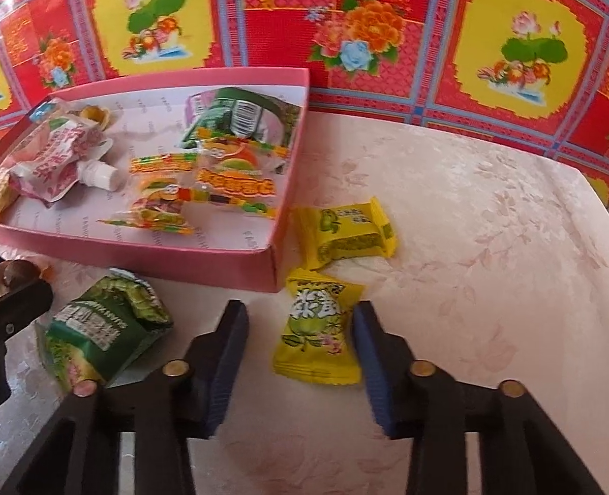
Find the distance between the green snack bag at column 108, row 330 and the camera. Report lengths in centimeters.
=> 8.6
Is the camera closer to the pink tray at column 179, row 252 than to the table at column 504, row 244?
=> yes
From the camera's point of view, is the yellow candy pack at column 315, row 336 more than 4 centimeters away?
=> yes
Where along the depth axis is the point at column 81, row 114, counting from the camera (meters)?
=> 0.204
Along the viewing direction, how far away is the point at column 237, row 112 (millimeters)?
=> 160
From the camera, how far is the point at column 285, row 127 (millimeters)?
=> 178
